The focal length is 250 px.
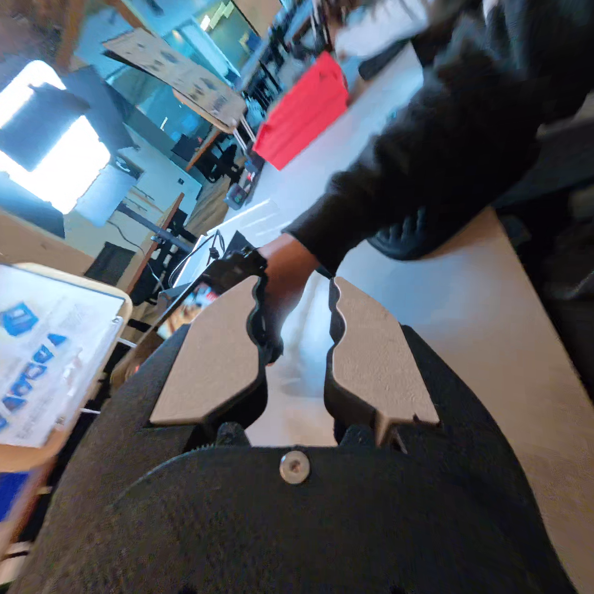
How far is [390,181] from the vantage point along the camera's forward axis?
226 mm

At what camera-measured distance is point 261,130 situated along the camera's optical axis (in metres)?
0.84

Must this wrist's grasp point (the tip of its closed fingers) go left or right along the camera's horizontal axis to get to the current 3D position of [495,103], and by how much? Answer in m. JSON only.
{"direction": "right", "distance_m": 0.159}

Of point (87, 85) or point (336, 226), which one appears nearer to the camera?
point (336, 226)

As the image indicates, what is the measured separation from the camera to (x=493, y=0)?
0.18 m

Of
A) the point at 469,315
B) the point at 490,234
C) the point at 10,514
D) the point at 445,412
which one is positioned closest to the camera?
the point at 445,412

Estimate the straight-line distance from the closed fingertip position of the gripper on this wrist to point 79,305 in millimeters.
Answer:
582

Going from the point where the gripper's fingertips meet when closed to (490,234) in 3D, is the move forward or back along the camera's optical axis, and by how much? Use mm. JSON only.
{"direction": "forward", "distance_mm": 95}

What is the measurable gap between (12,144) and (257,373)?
67.3 centimetres

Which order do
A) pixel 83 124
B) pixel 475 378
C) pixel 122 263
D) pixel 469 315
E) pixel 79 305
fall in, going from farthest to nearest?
1. pixel 122 263
2. pixel 83 124
3. pixel 79 305
4. pixel 469 315
5. pixel 475 378

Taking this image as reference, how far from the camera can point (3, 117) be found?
17.20 inches

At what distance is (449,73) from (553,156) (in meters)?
0.18

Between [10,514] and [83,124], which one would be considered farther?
[10,514]

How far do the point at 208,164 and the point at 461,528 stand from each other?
4.05 meters

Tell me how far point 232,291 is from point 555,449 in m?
0.21

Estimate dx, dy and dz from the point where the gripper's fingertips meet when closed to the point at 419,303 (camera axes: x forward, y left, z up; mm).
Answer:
(112, -126, -15)

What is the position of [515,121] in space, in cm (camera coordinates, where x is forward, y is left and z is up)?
(20.5, -18.0, 14.4)

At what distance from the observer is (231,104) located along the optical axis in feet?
3.45

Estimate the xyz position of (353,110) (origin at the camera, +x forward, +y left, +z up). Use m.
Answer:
(0.627, -0.142, 0.468)

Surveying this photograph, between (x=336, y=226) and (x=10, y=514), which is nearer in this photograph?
(x=336, y=226)

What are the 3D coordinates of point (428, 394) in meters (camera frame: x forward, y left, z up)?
(0.068, -0.036, -0.027)

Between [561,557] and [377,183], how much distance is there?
268 mm

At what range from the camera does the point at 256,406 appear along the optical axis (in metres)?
0.07

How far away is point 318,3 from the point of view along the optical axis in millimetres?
728

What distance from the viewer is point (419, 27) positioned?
0.59 metres

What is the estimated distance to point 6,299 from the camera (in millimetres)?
470

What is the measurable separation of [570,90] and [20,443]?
78.4 cm
